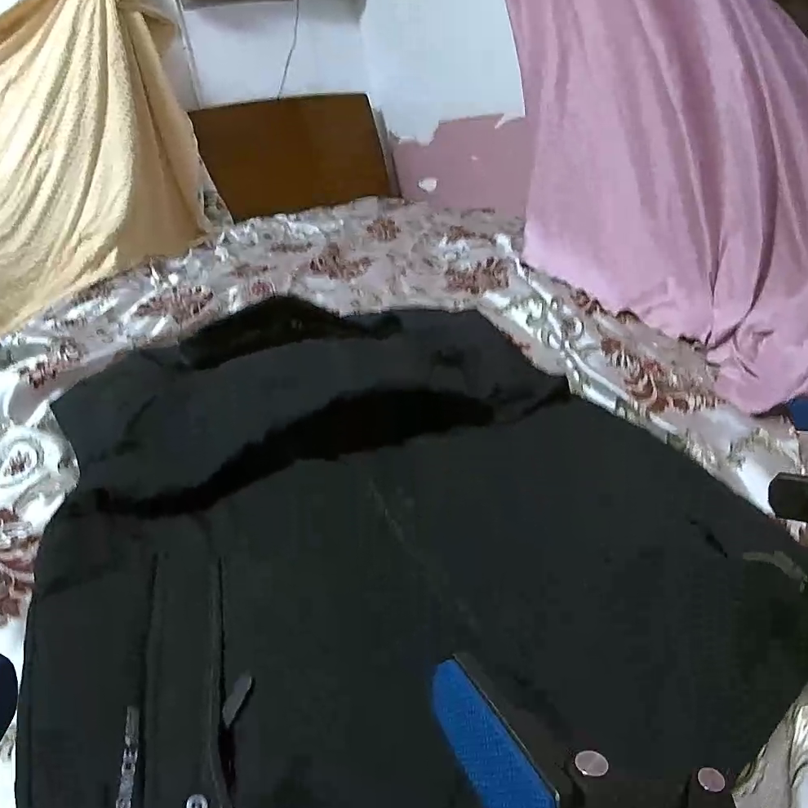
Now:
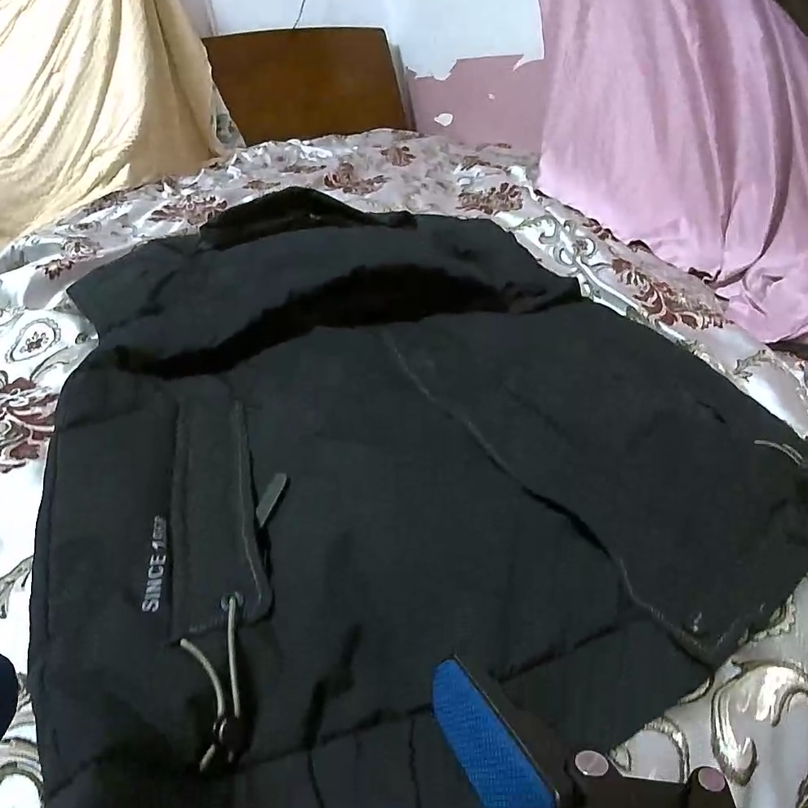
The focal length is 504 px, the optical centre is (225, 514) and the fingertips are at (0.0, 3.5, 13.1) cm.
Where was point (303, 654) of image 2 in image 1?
out of view
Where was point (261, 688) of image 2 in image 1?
out of view
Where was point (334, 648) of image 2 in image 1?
out of view
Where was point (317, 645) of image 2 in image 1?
out of view
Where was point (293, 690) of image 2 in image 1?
out of view
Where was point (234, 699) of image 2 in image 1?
out of view
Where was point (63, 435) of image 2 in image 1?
[41, 602]
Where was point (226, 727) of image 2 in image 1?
out of view
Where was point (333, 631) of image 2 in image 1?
out of view
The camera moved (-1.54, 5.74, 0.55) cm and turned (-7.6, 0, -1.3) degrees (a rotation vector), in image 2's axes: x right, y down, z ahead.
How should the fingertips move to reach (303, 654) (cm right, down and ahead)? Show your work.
Same point in image 1: out of view, so can't triangulate
Depth by eye ≈ 14.6 cm
Right of the camera ≈ 2.3 cm
Down from the camera ≈ 4.2 cm
Offset = (right, down, depth) - fingertips = (2.3, 4.2, 14.6) - (0.0, 3.5, 13.1) = (2.3, 0.7, 1.5) cm
If I closed now, would that point be between the fingertips? maybe
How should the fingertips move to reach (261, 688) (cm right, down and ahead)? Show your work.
Same point in image 1: out of view, so can't triangulate
Depth by eye ≈ 14.5 cm
Right of the camera ≈ 1.1 cm
Down from the camera ≈ 5.2 cm
Offset = (right, down, depth) - fingertips = (1.1, 5.2, 14.5) - (0.0, 3.5, 13.1) = (1.1, 1.7, 1.4) cm
If I closed now, would that point be between the fingertips? no
